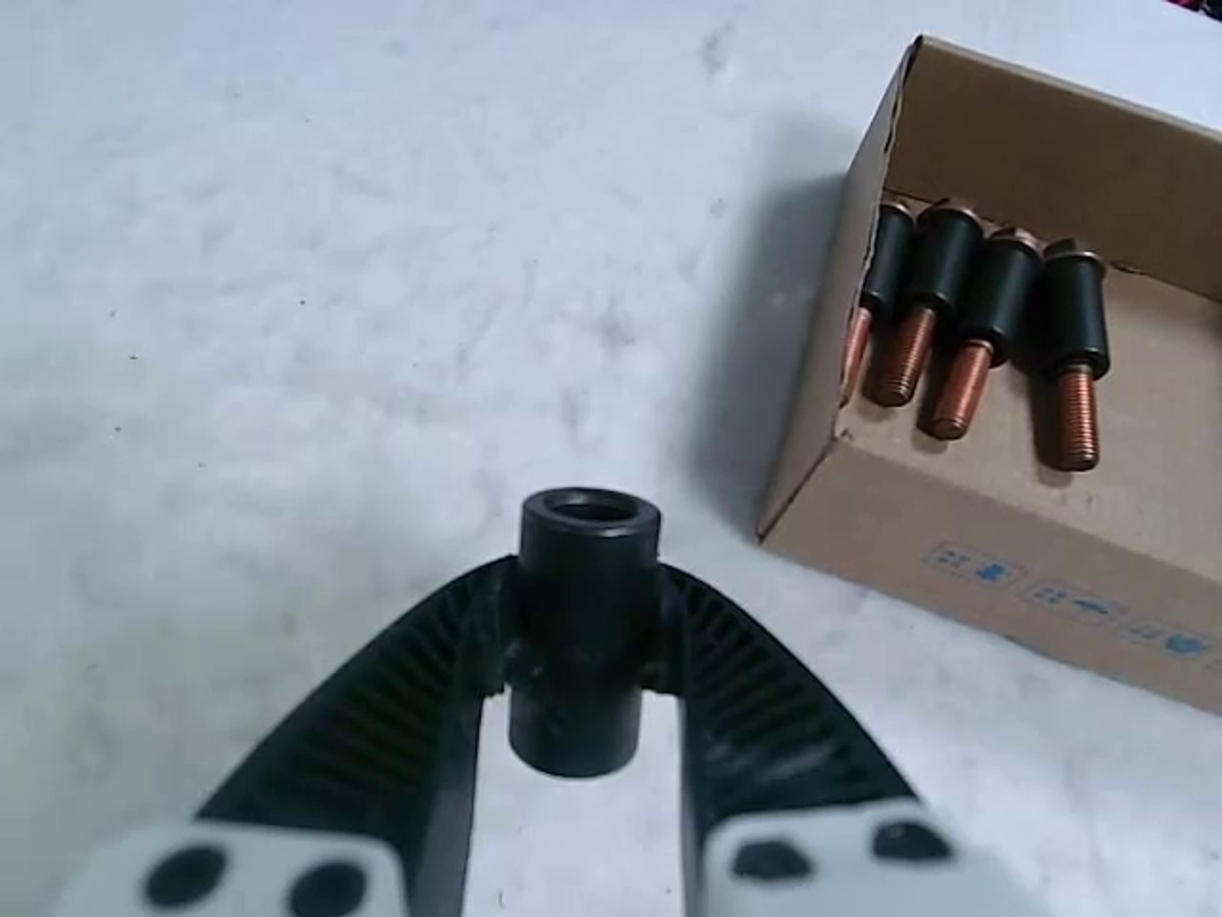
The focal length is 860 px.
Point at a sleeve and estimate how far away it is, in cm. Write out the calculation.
Pixel: (589, 545)
Endpoints: (575, 776), (594, 488)
Size in the image = sqrt((594 - 575)^2 + (776 - 488)^2) = 289 px
True size: about 4.4 cm
Distance = focal length * true size / size in the image = 860 * 4.4 / 289 = 13.1 cm
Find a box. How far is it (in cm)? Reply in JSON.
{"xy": [993, 545], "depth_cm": 18.0}
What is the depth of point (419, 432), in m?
0.216
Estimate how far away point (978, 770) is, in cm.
19.2
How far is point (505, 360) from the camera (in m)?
0.231
